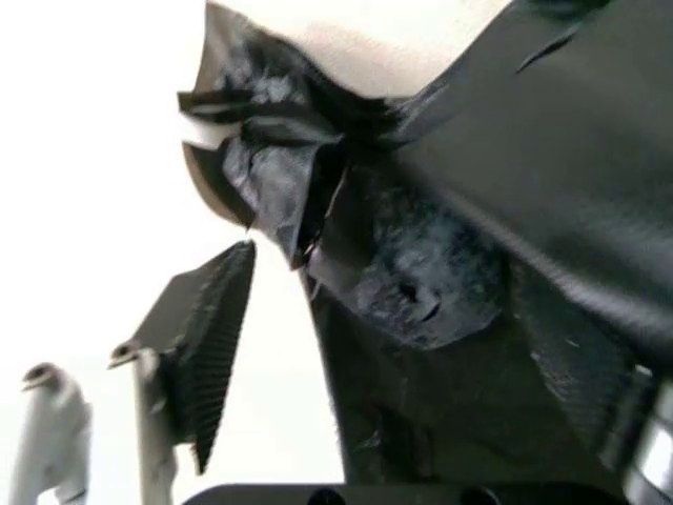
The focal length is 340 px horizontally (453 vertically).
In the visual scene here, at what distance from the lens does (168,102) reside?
15.2 centimetres

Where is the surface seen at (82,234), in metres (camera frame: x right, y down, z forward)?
(-0.156, -0.011, 0.210)

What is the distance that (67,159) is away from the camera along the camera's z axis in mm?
186

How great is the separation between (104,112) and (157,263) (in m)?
0.07

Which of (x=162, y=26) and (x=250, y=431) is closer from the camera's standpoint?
(x=162, y=26)

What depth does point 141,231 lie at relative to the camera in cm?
19.2

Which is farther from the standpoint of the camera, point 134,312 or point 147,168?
point 134,312

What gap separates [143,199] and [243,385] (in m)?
0.10

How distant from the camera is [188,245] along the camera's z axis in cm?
18.4

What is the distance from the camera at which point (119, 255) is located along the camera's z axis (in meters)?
0.21

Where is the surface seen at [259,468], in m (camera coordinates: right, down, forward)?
(-0.056, 0.119, 0.256)

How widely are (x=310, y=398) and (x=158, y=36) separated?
159 millimetres

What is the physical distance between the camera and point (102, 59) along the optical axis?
0.500 ft

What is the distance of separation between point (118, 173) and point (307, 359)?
0.12 meters

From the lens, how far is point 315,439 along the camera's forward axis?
219mm

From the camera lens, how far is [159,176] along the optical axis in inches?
6.69

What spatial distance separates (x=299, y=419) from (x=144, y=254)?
0.12m

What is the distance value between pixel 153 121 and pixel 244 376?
0.12 meters

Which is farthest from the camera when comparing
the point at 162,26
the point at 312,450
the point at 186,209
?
the point at 312,450

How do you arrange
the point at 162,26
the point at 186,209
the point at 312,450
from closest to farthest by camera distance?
the point at 162,26, the point at 186,209, the point at 312,450

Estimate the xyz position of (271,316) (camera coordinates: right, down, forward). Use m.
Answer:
(-0.033, 0.024, 0.185)

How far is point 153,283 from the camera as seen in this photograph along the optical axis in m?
0.21

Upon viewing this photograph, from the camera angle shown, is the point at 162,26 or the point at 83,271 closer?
the point at 162,26
